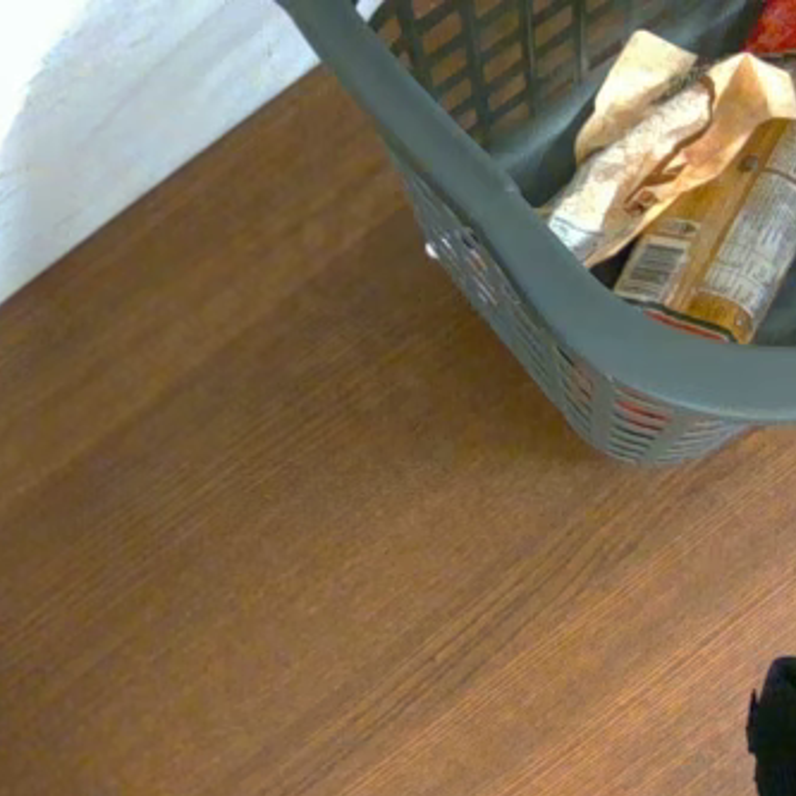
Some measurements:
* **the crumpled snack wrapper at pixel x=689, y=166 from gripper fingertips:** 410 mm
